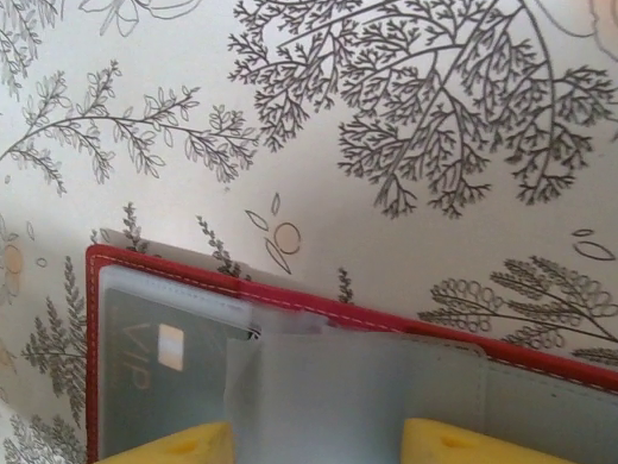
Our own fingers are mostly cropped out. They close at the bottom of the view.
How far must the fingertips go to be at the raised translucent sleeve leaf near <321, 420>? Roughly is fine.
1 centimeter.
